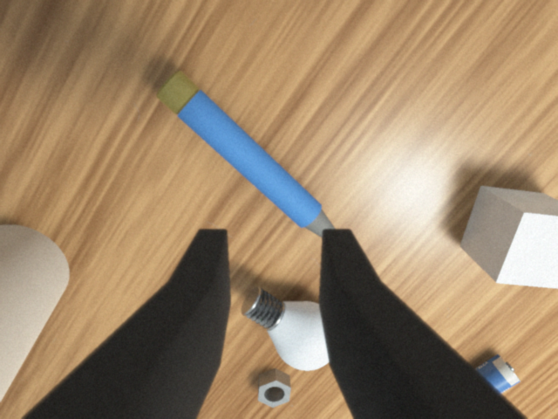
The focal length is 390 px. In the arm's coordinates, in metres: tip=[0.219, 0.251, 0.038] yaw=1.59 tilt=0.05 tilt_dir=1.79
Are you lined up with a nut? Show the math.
Nut: at (274, 394)
Where the gripper would land: (267, 176)
Error right in the picture ≈ 0.003 m
Error up in the picture ≈ -0.147 m
Picture right, in the arm's axes = (cos(yaw), sin(yaw)) = (cos(1.59), sin(1.59)) = (-0.019, 1.000)
Picture up, in the arm's axes = (-sin(yaw), cos(yaw)) = (-1.000, -0.019)
Move = error right × picture right + error up × picture up = 0.003 × (-0.019, 1.000) + (-0.147) × (-1.000, -0.019) = (0.147, 0.006) m
New position = tip + move = (0.219, 0.251) + (0.147, 0.006) = (0.366, 0.257) m
Length of the move = √(0.147² + 0.006²) = 0.147 m
Lined up (within 0.02 m)? 0.147 ≥ 0.02, so no
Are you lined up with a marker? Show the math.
Marker: at (241, 152)
Where the gripper would land: (267, 176)
Error right in the picture ≈ -0.011 m
Error up in the picture ≈ 0.011 m
Picture right, in the arm's axes = (cos(yaw), sin(yaw)) = (cos(1.59), sin(1.59)) = (-0.019, 1.000)
Picture up, in the arm's axes = (-sin(yaw), cos(yaw)) = (-1.000, -0.019)
Move = error right × picture right + error up × picture up = -0.011 × (-0.019, 1.000) + 0.011 × (-1.000, -0.019) = (-0.011, -0.011) m
New position = tip + move = (0.219, 0.251) + (-0.011, -0.011) = (0.208, 0.240) m
Length of the move = √((-0.011)² + (-0.011)²) = 0.016 m
Lined up (within 0.02 m)? 0.016 < 0.02, so yes
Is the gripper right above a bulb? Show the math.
Bulb: at (289, 328)
Where the gripper would land: (267, 176)
Error right in the picture ≈ 0.011 m
Error up in the picture ≈ -0.076 m
Picture right, in the arm's axes = (cos(yaw), sin(yaw)) = (cos(1.59), sin(1.59)) = (-0.019, 1.000)
Picture up, in the arm's axes = (-sin(yaw), cos(yaw)) = (-1.000, -0.019)
Move = error right × picture right + error up × picture up = 0.011 × (-0.019, 1.000) + (-0.076) × (-1.000, -0.019) = (0.076, 0.012) m
New position = tip + move = (0.219, 0.251) + (0.076, 0.012) = (0.295, 0.263) m
Length of the move = √(0.076² + 0.012²) = 0.077 m
Lined up (within 0.02 m)? 0.077 ≥ 0.02, so no
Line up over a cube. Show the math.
Cube: at (514, 236)
Where the gripper would land: (267, 176)
Error right in the picture ≈ 0.111 m
Error up in the picture ≈ -0.023 m
Picture right, in the arm's axes = (cos(yaw), sin(yaw)) = (cos(1.59), sin(1.59)) = (-0.019, 1.000)
Picture up, in the arm's axes = (-sin(yaw), cos(yaw)) = (-1.000, -0.019)
Move = error right × picture right + error up × picture up = 0.111 × (-0.019, 1.000) + (-0.023) × (-1.000, -0.019) = (0.021, 0.111) m
New position = tip + move = (0.219, 0.251) + (0.021, 0.111) = (0.240, 0.362) m
Length of the move = √(0.021² + 0.111²) = 0.113 m
Lined up to begin with (within 0.02 m)? 0.113 ≥ 0.02, so no
